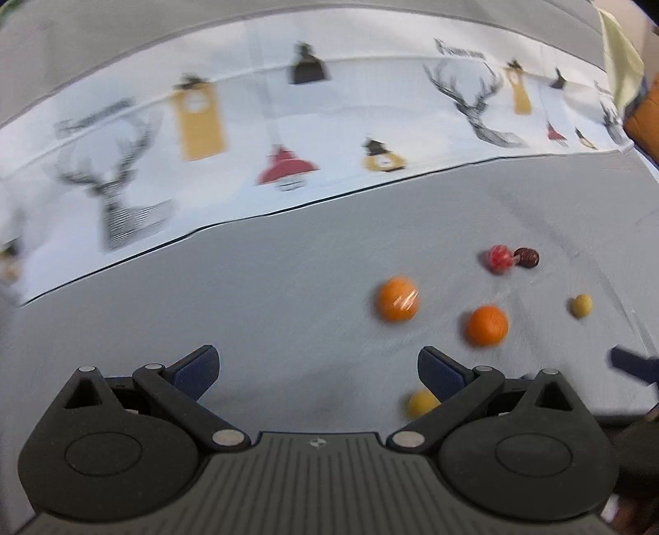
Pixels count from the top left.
For this image, is the spot at pixel column 407, row 296 less than 100mm away from the camera? Answer: No.
Camera-to-spot at pixel column 106, row 128 range? No need to be exact. Answer: 319mm.
Give me the depth of the spot at pixel column 377, row 94. No need to be exact. Answer: 405mm.
